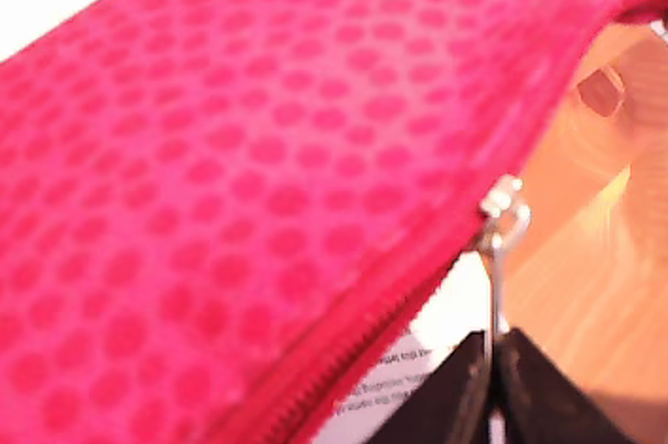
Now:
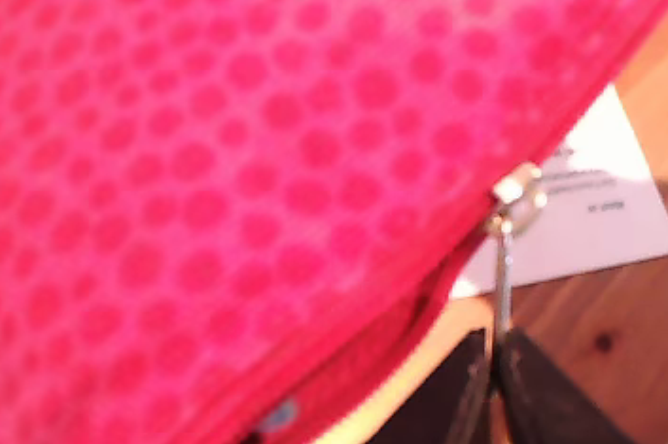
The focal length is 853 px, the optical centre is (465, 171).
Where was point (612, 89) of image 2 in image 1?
[486, 281]
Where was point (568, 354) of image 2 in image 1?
out of view
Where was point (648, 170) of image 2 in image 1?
hidden
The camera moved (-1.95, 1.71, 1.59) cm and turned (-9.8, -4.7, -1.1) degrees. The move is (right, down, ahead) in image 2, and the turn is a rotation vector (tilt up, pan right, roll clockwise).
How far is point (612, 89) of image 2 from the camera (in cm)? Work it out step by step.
In image 1: (486, 281)
Lens distortion: small
Corrected for the turn = (486, 281) rotated by (9.8, 4.7, 1.1) degrees = (555, 136)
Disparity in x = 555 - 612 = -57 px
Pixels from centre = 555 - 465 = 90 px
Depth = (focal length * move right - pixels from centre * move ahead) / disparity = (853 * (-1.95) - 90 * 1.59) / (-57) = (-1663.35 - 143.1) / (-57) = -1806.45 / (-57) = 31.7 cm
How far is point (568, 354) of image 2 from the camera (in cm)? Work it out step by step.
In image 1: out of view, so can't triangulate
Depth: about 25.9 cm
